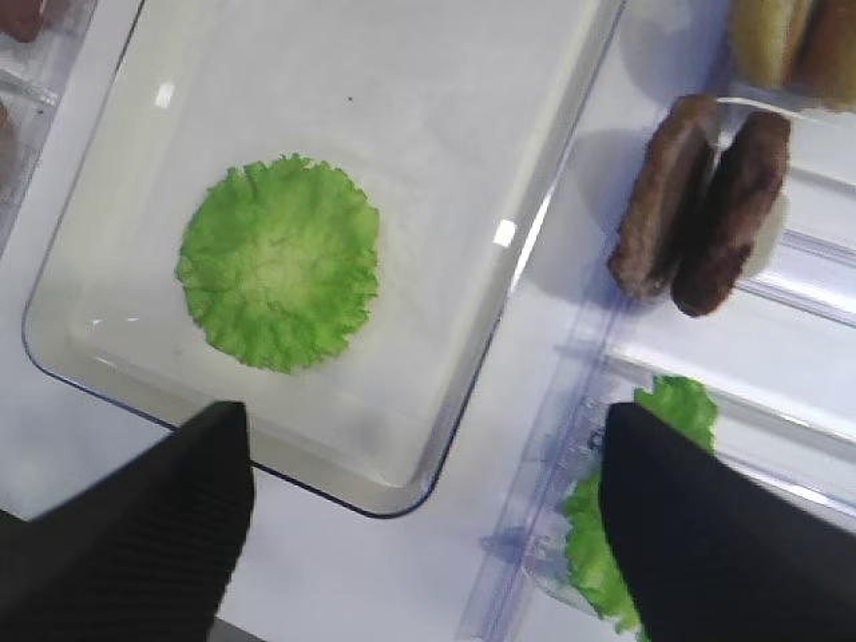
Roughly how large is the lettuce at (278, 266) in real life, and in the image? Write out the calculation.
Actual span ≈ 11.3 cm
Edges: (257, 365), (303, 158)
Span in pixels = sqrt((303 - 257)^2 + (365 - 158)^2) = 212 px
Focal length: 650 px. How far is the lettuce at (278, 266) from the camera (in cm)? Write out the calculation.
Depth = focal length * actual span / span in pixels = 650 * 11.3 / 212 = 34.6 cm
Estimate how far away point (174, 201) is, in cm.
38.1
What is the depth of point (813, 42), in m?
0.278
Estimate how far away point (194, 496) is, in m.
0.094
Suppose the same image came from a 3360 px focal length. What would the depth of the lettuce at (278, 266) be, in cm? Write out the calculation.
Depth = focal length * actual span / span in pixels = 3360 * 11.3 / 212 = 179.1 cm
